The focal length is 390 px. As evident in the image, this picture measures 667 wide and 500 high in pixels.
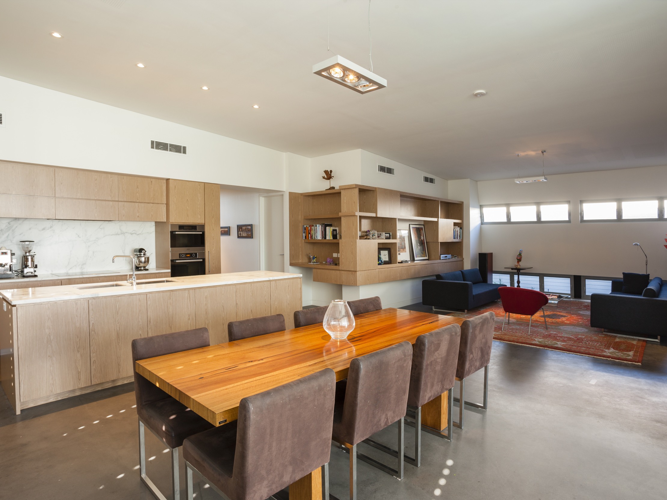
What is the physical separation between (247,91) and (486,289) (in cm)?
585

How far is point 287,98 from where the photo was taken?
475cm

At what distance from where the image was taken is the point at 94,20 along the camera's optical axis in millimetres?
3188

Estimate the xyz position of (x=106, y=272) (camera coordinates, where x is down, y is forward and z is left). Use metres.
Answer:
(0.32, 5.60, 3.20)

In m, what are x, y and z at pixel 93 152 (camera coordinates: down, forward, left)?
(-1.25, 5.11, 3.09)

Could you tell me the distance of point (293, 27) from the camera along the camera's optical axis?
126 inches

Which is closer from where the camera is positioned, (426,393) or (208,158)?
(426,393)

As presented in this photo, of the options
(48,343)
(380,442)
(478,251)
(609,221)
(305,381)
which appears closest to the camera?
(305,381)

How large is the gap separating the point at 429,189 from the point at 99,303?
7.48 m

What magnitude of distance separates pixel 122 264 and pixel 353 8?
16.5ft

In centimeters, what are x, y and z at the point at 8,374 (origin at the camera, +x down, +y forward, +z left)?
(106, 342, 278)

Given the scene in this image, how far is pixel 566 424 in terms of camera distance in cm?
295

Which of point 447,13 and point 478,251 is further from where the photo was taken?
point 478,251

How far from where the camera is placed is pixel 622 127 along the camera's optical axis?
18.2ft

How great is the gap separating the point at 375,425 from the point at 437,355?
648 millimetres

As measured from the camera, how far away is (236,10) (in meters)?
3.00

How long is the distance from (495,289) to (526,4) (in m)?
6.20

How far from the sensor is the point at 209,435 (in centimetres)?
191

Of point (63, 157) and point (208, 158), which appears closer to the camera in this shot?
point (63, 157)

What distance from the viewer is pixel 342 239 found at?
692 centimetres

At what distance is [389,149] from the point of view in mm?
7140

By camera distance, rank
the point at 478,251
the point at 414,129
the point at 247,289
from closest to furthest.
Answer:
1. the point at 247,289
2. the point at 414,129
3. the point at 478,251

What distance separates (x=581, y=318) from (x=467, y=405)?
15.1ft
